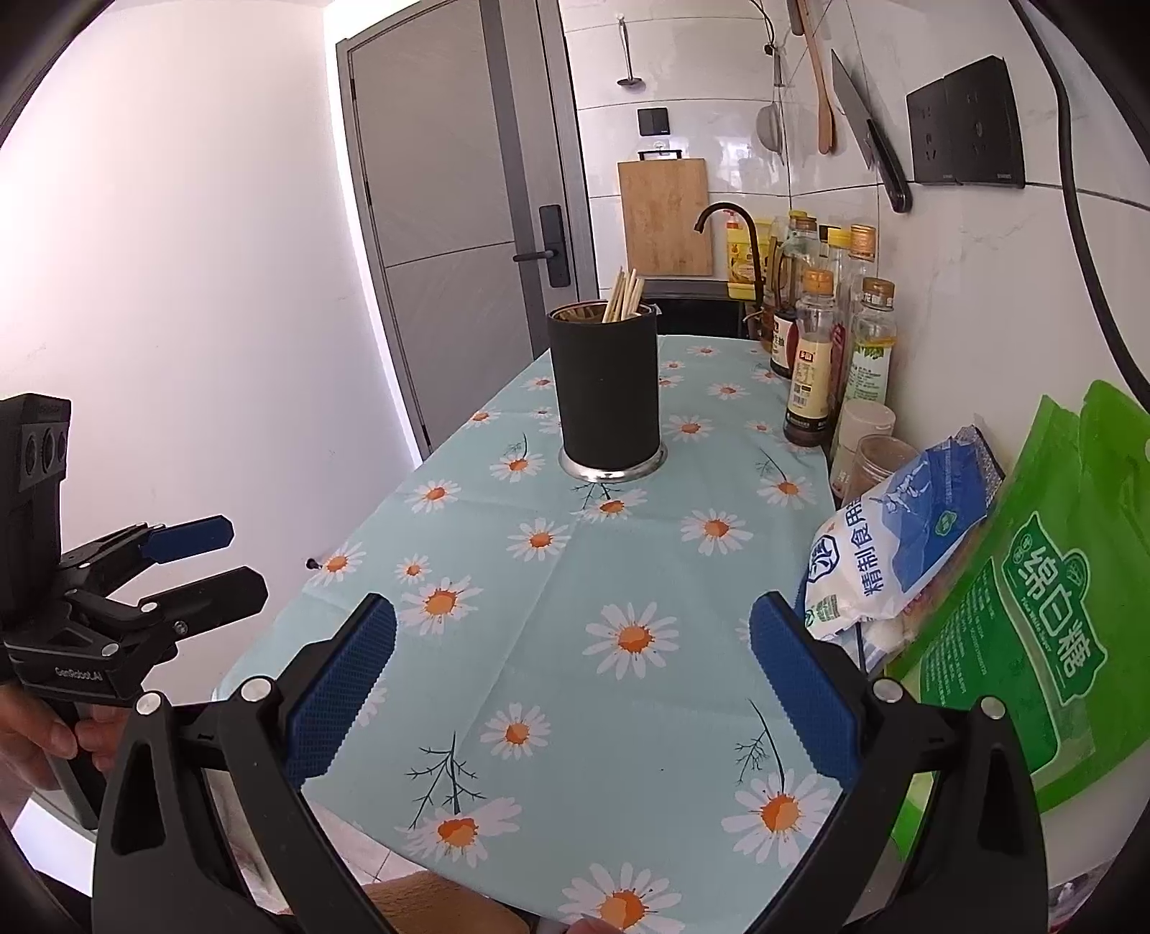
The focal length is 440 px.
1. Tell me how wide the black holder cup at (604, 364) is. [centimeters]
9.9 cm
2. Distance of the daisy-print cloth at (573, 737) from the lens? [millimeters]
233 mm
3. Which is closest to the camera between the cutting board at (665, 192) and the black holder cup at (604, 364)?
The black holder cup
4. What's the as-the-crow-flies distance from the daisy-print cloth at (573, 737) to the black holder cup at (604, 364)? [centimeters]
30.3 cm
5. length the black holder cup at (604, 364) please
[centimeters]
19.4 cm
